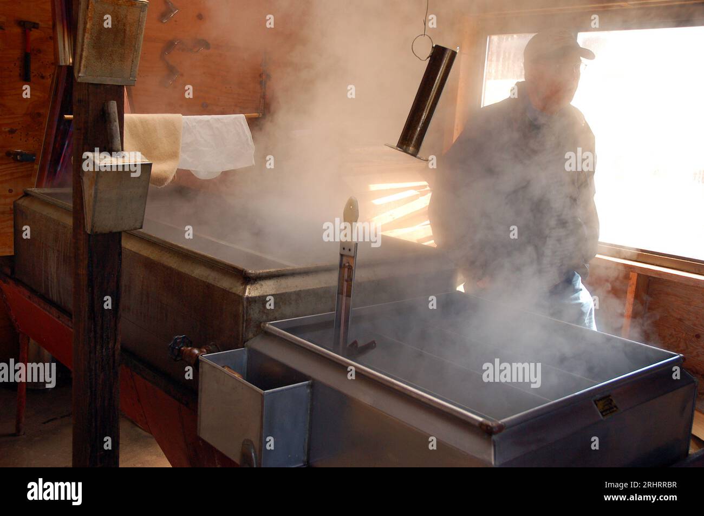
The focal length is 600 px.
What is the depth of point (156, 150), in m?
2.41
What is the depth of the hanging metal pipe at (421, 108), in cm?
143.9
